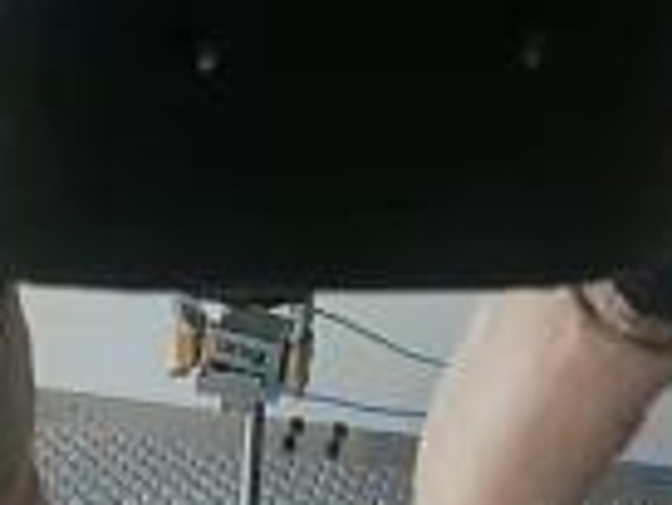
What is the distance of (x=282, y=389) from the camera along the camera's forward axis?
80.1cm

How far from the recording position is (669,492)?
3.133 feet

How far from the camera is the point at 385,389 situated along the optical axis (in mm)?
1183

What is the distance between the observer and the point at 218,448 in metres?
0.97

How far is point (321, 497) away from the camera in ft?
2.99
